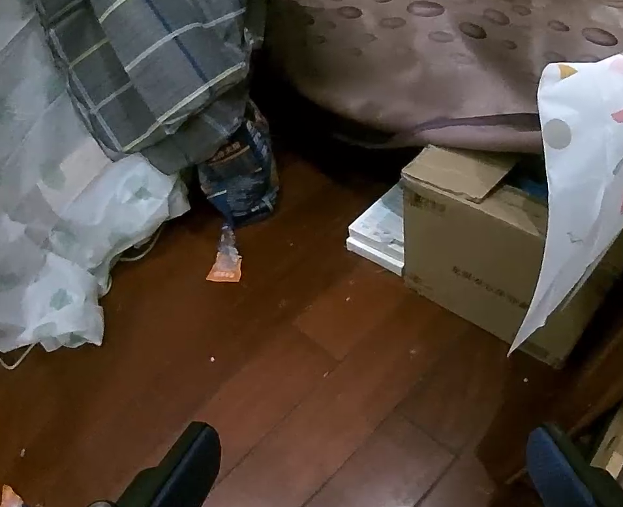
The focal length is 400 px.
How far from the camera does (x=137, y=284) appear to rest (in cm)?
82.6

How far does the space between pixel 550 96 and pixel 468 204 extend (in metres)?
0.169

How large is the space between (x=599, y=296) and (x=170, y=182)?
78.9 centimetres

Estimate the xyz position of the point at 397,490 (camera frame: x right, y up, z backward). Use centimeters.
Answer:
(10.8, -31.4, -46.0)

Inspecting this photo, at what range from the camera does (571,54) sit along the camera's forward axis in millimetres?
379

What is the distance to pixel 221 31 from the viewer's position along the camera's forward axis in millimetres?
675

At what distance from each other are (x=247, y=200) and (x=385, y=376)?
46.9cm

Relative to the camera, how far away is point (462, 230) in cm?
49.2

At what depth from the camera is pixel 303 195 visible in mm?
911

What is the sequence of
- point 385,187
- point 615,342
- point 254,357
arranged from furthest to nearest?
point 385,187
point 254,357
point 615,342

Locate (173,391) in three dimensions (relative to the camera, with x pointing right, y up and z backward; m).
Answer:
(-0.244, -0.226, -0.634)

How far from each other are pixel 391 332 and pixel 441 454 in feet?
0.700

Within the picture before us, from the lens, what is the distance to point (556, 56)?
1.303 ft

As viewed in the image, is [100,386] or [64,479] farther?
[100,386]

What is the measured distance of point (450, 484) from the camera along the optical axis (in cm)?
44.8

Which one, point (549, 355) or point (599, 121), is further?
point (549, 355)

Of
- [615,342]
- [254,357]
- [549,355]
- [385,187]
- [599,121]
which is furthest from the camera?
[385,187]

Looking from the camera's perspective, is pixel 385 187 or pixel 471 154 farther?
pixel 385 187

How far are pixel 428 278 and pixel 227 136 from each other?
1.386 feet

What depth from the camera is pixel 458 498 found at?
0.432m

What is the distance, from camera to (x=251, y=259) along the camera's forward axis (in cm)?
80.3

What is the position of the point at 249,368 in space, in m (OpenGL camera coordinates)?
(-0.105, -0.185, -0.635)

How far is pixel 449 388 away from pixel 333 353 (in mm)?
191
